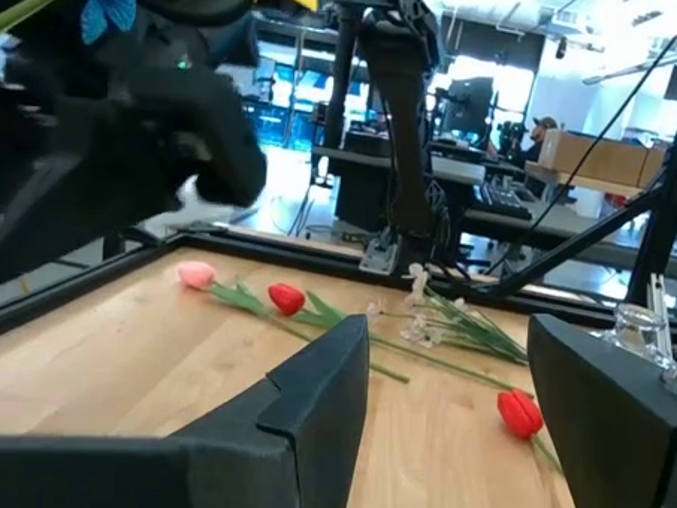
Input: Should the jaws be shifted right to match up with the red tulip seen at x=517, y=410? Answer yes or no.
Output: yes
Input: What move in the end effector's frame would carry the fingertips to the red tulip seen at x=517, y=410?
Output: right 3.6 inches, down 8.7 inches, forward 10.6 inches
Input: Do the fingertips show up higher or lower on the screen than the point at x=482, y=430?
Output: higher
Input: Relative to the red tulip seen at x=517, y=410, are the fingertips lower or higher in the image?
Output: higher
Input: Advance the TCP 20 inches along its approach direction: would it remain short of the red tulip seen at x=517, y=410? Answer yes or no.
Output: no
